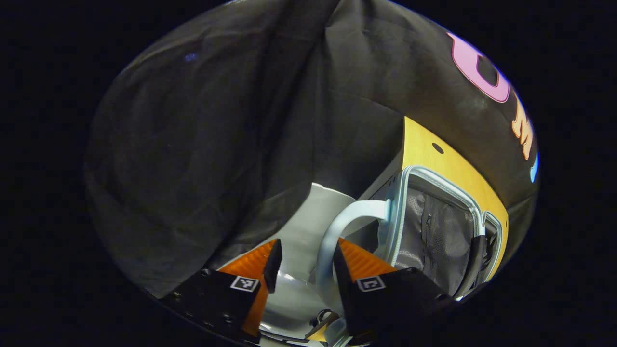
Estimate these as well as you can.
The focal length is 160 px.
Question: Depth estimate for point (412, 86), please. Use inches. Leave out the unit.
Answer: 13.7

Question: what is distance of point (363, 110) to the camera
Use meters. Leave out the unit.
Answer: 0.506

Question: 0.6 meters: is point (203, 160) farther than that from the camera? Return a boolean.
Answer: false

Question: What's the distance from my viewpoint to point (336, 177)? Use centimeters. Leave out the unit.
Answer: 86.9

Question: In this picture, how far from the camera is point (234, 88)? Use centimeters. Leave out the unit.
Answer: 21.4

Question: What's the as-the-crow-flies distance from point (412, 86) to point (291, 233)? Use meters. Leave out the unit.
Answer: 0.986

